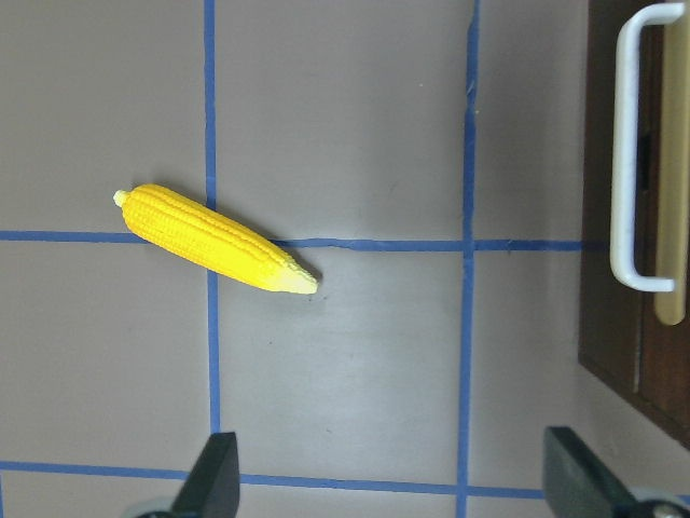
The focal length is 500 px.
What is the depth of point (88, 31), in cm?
44.7
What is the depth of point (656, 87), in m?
0.312
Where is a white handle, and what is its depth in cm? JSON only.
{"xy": [629, 53], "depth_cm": 29.8}
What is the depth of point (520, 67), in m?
0.433
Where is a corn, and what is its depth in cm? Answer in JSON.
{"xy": [162, 216], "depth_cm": 42.1}
